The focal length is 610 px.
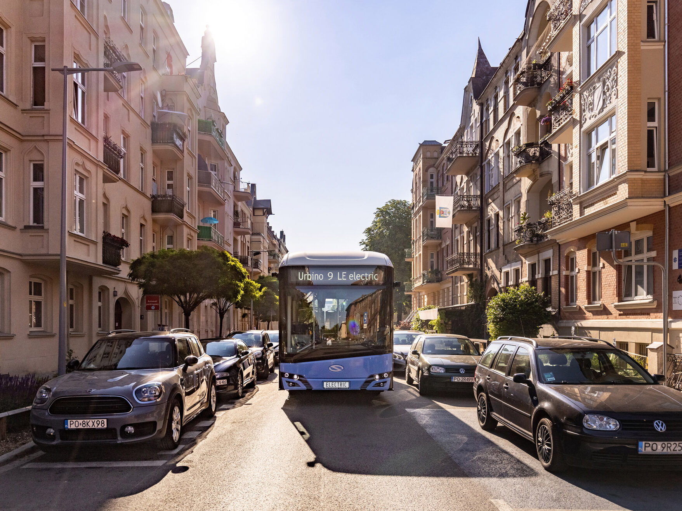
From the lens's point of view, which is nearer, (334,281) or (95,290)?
(334,281)

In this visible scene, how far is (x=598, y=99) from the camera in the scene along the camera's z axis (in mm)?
17312

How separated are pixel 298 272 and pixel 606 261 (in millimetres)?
10567

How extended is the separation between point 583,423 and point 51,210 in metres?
15.3

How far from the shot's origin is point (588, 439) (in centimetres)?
651

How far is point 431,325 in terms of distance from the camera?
39.8 m

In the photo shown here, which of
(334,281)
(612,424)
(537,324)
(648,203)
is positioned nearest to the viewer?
(612,424)

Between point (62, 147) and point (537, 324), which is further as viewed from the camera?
point (537, 324)

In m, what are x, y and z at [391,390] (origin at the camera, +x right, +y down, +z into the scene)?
(1.20, 3.19, 14.51)

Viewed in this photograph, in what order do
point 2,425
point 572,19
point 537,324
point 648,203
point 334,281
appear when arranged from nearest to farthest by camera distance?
1. point 2,425
2. point 334,281
3. point 648,203
4. point 572,19
5. point 537,324

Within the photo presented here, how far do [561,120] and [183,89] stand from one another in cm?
2196

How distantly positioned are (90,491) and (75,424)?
1.64 m

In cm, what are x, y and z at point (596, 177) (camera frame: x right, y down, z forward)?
(730, -224, 1753)

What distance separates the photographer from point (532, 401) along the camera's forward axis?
773 centimetres

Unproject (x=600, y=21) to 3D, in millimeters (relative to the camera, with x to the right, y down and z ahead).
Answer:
(7413, -6671, 17547)

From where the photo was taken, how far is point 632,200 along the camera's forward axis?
1493 centimetres

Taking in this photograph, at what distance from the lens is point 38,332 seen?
17.8m

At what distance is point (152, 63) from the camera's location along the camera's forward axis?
3102 cm

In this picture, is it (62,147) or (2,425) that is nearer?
(2,425)

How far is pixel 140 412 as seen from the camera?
7.89m

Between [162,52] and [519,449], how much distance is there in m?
30.8

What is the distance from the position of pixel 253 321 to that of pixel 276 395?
56.1 meters

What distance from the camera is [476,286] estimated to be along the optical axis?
114 ft
